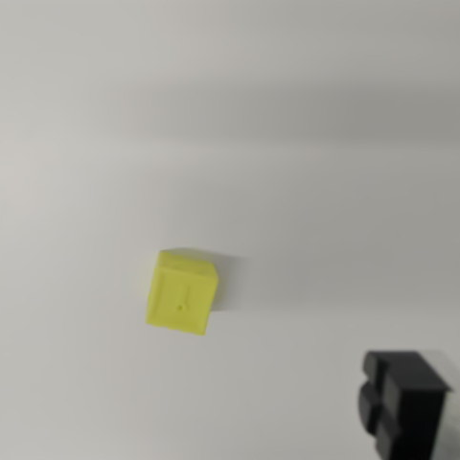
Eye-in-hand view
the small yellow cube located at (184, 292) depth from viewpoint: 42.3 centimetres.
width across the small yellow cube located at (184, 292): 5.7 centimetres.
